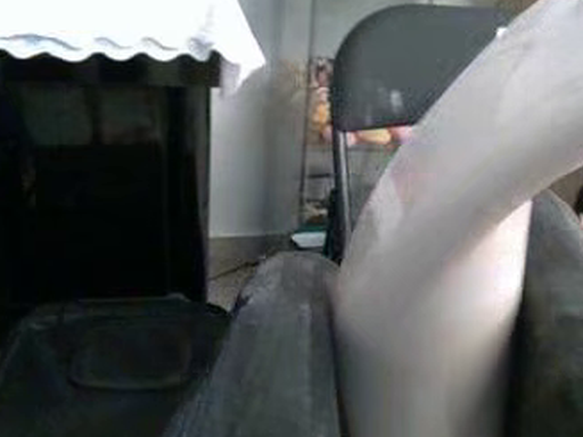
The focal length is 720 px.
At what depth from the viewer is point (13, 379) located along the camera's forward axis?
3.431ft

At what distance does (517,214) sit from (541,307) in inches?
0.48

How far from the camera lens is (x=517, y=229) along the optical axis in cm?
6.7

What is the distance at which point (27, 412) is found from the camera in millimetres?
968

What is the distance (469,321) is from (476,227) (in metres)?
0.010

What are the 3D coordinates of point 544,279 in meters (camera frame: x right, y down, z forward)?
(0.027, 0.006, 0.074)

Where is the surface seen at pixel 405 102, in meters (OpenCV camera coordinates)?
(0.176, -0.176, 1.099)

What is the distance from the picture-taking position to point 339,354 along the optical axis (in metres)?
0.074

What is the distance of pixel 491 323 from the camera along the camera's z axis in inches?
2.71

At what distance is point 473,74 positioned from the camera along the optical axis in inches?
2.60

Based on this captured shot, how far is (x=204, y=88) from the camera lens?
3.813 feet

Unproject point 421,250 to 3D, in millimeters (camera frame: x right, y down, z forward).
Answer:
(12, 3, 65)

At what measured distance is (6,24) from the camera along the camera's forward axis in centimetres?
98.8

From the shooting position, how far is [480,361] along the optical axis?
70 mm
